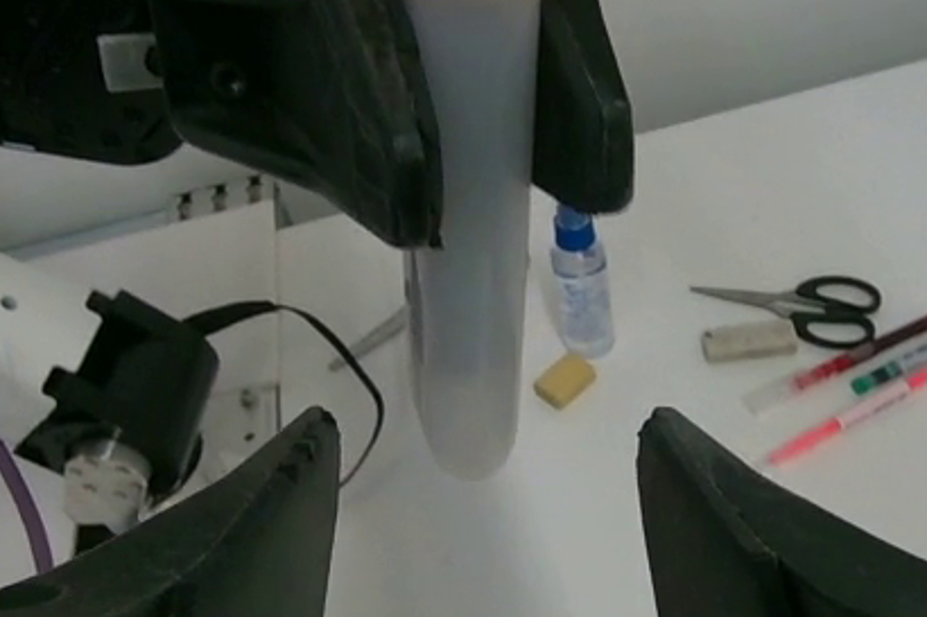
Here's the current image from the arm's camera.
The arm's lateral step to align the jaws with the small eraser near (x=568, y=378) is 4.4 cm to the right.
Ignoring sideways offset, the blue-capped bottle near (x=577, y=254) is ahead of the fingertips along the gripper's pointing direction by 27.0 cm.
Only counting the approach direction, the small eraser near (x=568, y=378) is forward of the fingertip plane by 23.8 cm.
To line up with the blue-capped bottle near (x=577, y=254), the gripper must shift right.
